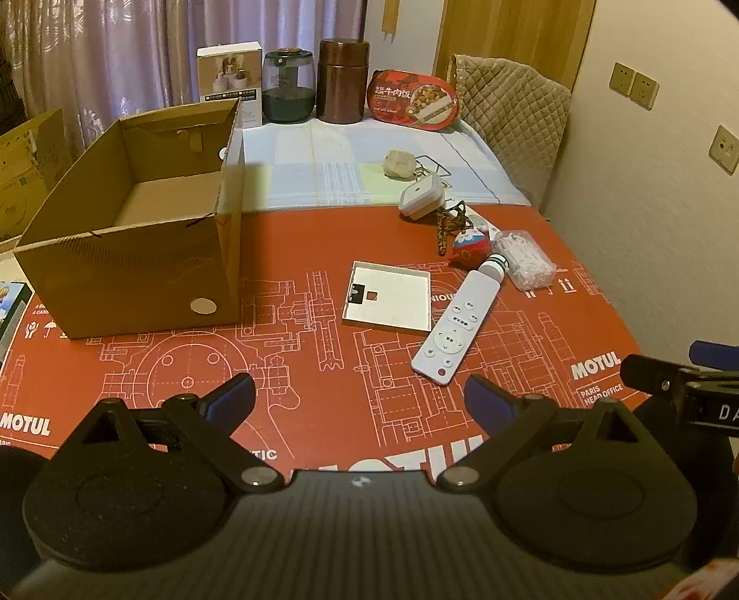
Input: Say whether the white remote seen at (455, 326) sits closer to the lens than the red food pack seen at (414, 99) does. Write 1 for yes and 0 for no.
Output: 1
Input: Of the small white bottle seen at (495, 268) and the checked cloth seen at (351, 162), which sits deeper in the scene?
Output: the checked cloth
Input: I wonder if the flat white square plate seen at (388, 298) is further away from the camera than the open cardboard box seen at (139, 259). Write 1 for yes and 0 for no.
Output: 1
Input: the depth at the red toy seen at (471, 247)?
Output: approximately 383 mm
Input: Looking at this photo, what's the depth of the white carton seen at (230, 79)?
Output: approximately 558 mm
Input: Find the depth of pixel (123, 215).
Output: approximately 424 mm
Input: How far is the white square case seen at (423, 194) to the red food pack seen at (414, 99)?
Output: approximately 395 mm
